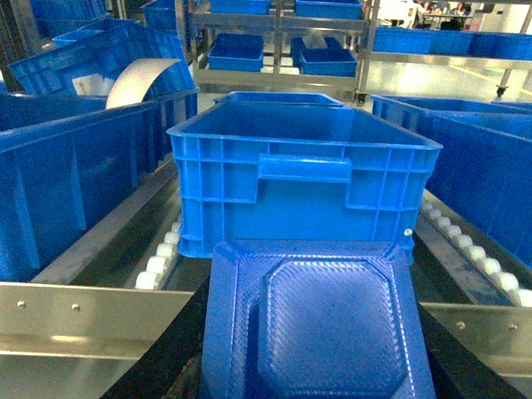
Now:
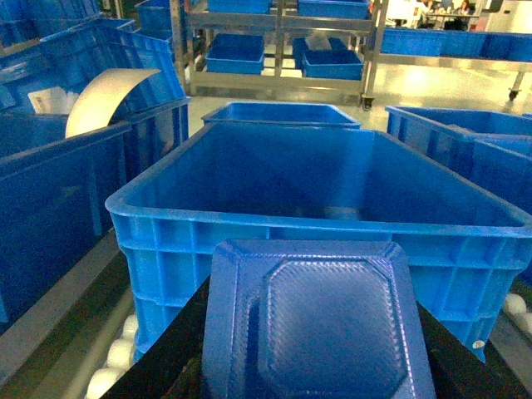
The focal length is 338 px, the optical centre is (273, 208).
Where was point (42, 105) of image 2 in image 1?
[83, 89]
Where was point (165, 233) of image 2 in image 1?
[204, 150]
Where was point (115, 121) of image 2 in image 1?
[146, 99]
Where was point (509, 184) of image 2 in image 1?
[455, 146]
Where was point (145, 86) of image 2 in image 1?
[166, 75]
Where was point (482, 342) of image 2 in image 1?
[410, 231]
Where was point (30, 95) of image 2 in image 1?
[74, 80]
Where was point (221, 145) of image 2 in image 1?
[230, 120]
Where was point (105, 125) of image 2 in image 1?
[140, 101]
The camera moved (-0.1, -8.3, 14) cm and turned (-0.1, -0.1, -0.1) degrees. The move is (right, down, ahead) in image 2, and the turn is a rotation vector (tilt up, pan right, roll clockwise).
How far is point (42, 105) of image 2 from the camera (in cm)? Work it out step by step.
In image 1: (83, 89)
Lens distortion: small
Corrected for the turn = (83, 89) rotated by (0.1, 0.1, 0.1) degrees = (84, 88)
Disparity in x = 84 − 42 = 42 px
Pixels from centre = 84 − 273 = -189 px
Depth = (focal length × move right − pixels from centre × move ahead) ÷ disparity = (338 × (-0.1) − (-189) × 14) ÷ 42 = (-33.8 − (-2646)) ÷ 42 = 2612.2 ÷ 42 = 62.2 cm
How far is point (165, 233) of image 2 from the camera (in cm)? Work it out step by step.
In image 1: (204, 150)
Lens distortion: small
Corrected for the turn = (204, 150) rotated by (0.1, 0.1, 0.1) degrees = (205, 149)
Disparity in y = 149 − 233 = -84 px
Pixels from centre = 149 − 208 = -59 px
Depth = (focal length × move down − pixels from centre × move ahead) ÷ disparity = (338 × (-8.3) − (-59) × 14) ÷ (-84) = (-2805.4 − (-826)) ÷ (-84) = -1979.4 ÷ (-84) = 23.6 cm
